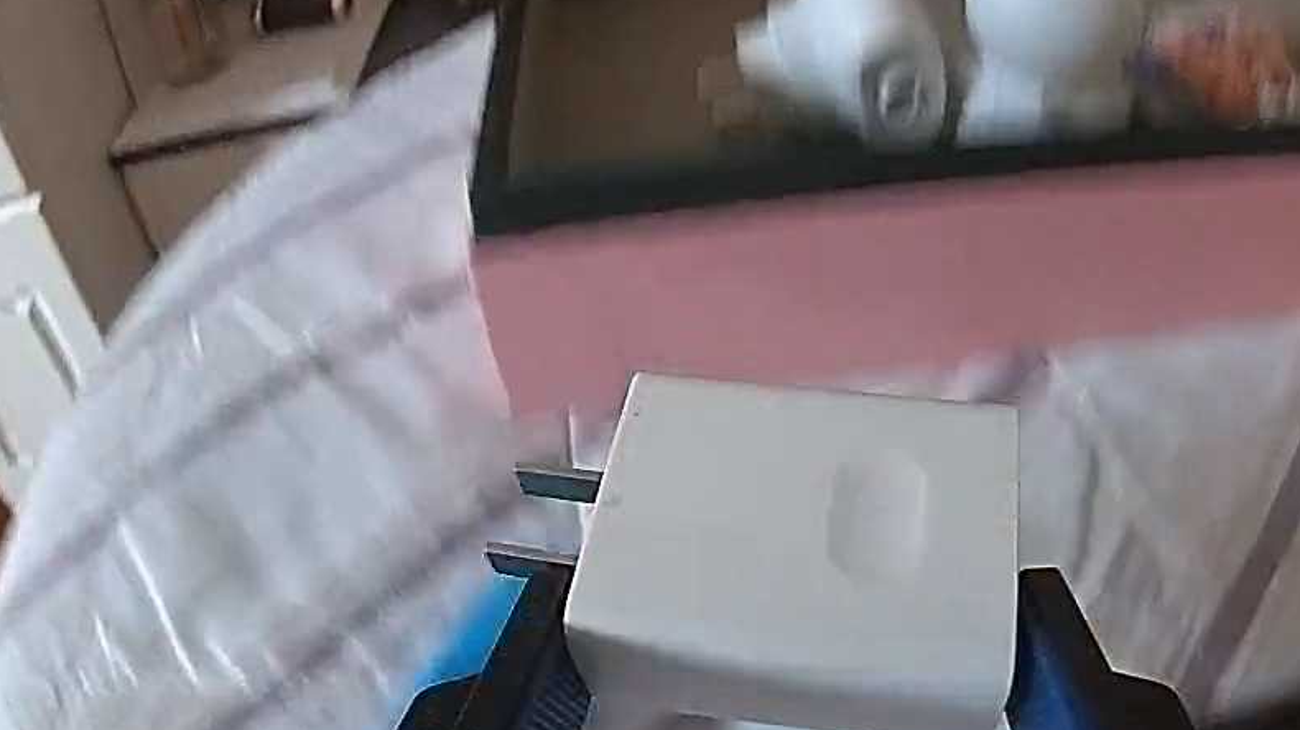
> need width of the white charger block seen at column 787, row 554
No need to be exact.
0.05m
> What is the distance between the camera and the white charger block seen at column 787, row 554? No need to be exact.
0.11m
